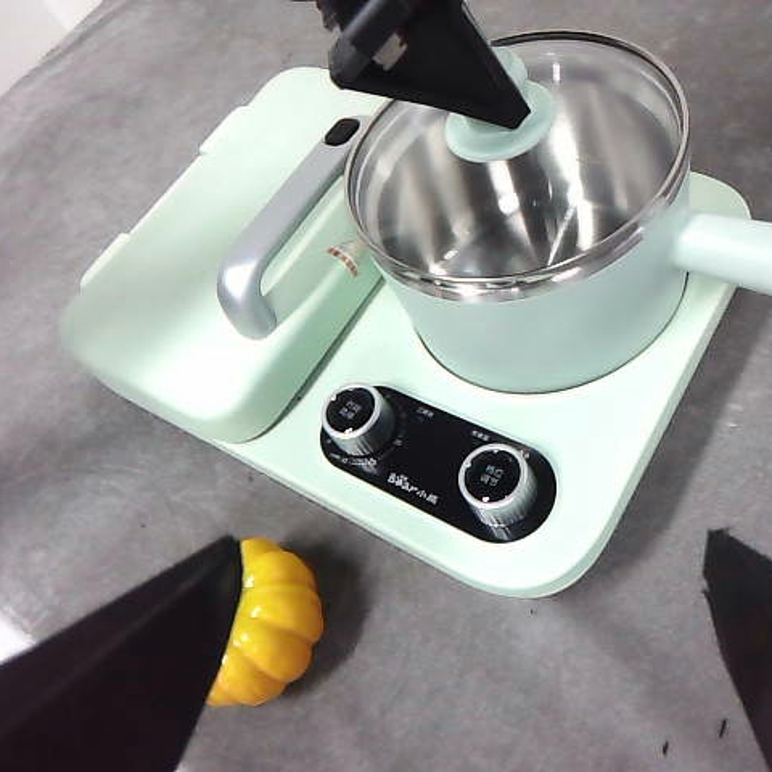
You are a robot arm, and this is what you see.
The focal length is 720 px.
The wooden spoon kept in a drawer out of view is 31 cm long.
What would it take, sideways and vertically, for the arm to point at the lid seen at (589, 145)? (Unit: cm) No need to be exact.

5cm right, 5cm up.

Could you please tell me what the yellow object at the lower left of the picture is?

A small pumpkin

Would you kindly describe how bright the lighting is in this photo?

The scene is brightly lit, with shiny highlights on the metal and glossy surfaces.

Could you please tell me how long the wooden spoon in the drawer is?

The wooden spoon in the drawer is 31 cm long.

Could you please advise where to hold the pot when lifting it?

By its side handle

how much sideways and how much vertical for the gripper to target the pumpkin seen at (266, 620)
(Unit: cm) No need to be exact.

10cm left, 16cm down.

